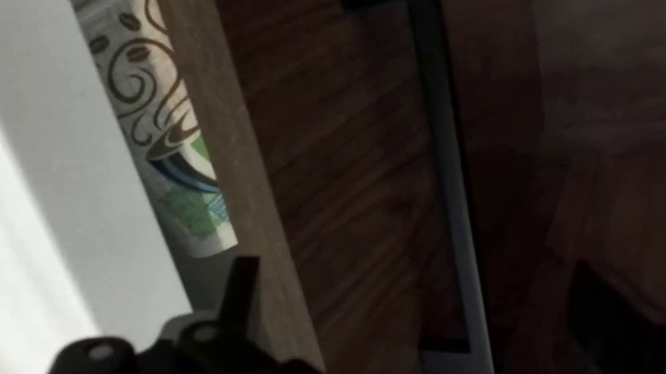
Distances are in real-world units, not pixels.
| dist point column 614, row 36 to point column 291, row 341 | 0.82 m |
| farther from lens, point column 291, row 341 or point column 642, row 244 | point column 642, row 244 |
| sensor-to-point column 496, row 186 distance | 0.62 m |
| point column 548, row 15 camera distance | 0.88 m |
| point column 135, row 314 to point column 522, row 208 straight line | 0.64 m |
